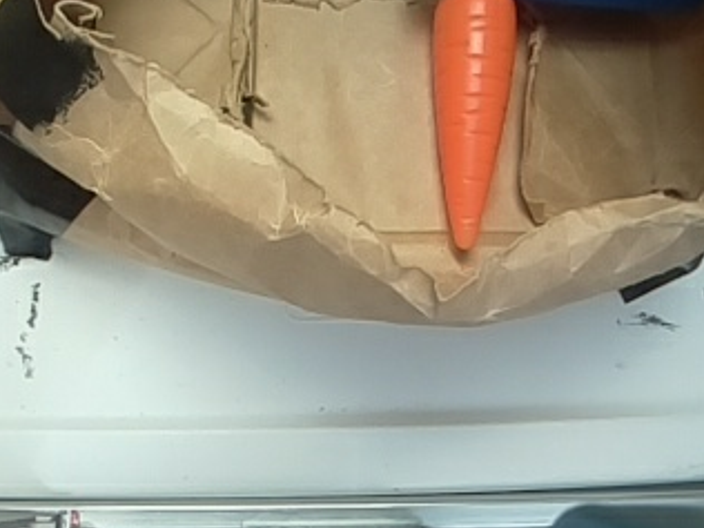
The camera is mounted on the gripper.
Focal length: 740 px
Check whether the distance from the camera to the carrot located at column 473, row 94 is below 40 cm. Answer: yep
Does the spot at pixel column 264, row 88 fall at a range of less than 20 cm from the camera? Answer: nope
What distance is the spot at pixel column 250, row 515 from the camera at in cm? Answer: around 26.3 cm
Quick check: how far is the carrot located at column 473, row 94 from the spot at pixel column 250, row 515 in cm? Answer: around 17.0 cm
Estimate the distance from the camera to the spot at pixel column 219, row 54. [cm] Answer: around 27.3 cm
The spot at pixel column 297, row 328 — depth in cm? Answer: around 27.5 cm
